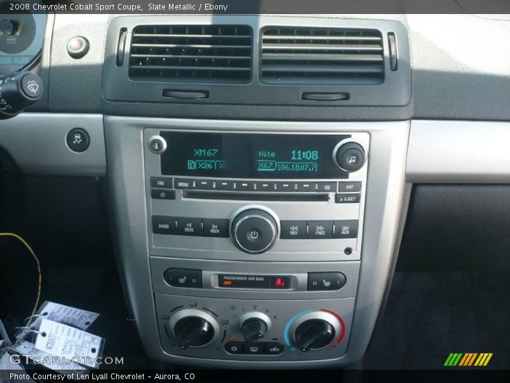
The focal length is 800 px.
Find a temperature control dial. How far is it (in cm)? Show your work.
Position in the image: (315, 330)
Opposite edges: (291, 337), (340, 323)
Apparent size = sqrt((340 - 291)**2 + (337 - 323)**2) = 51 px
Physical size ~ 4.7 cm
Depth = focal length * physical size / apparent size = 800 * 4.7 / 51 = 73.7 cm
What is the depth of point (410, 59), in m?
0.691
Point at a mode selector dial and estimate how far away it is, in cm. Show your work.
Position in the image: (193, 328)
Opposite edges: (169, 325), (218, 331)
Apparent size = sqrt((218 - 169)**2 + (331 - 325)**2) = 49 px
Physical size ~ 4.6 cm
Depth = focal length * physical size / apparent size = 800 * 4.6 / 49 = 75.1 cm
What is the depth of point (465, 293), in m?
0.840
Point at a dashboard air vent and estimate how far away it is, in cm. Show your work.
Position in the image: (322, 57)
Opposite edges: (261, 55), (382, 57)
Apparent size = sqrt((382 - 261)**2 + (57 - 55)**2) = 121 px
Physical size ~ 10.2 cm
Depth = focal length * physical size / apparent size = 800 * 10.2 / 121 = 67.4 cm
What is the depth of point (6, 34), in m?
0.706
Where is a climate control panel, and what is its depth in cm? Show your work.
Position in the image: (254, 328)
Opposite edges: (159, 326), (348, 330)
Apparent size = sqrt((348 - 159)**2 + (330 - 326)**2) = 189 px
Physical size ~ 17.5 cm
Depth = focal length * physical size / apparent size = 800 * 17.5 / 189 = 74.1 cm
